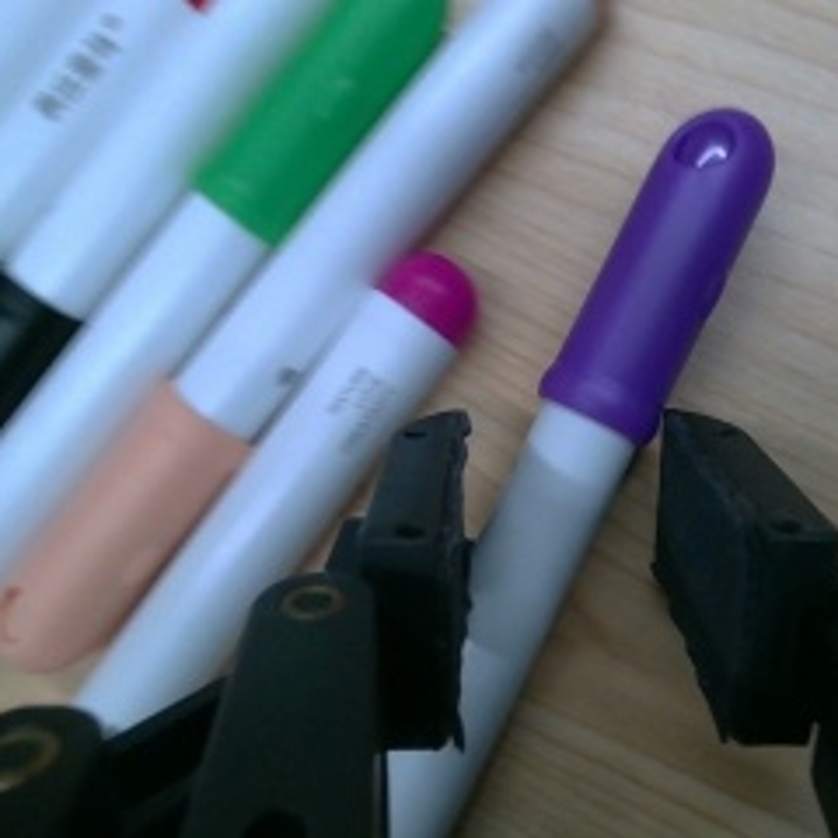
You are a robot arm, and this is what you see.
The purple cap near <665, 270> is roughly 0.015m across.
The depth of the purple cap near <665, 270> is 0.101m.
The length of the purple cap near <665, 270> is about 0.045m.
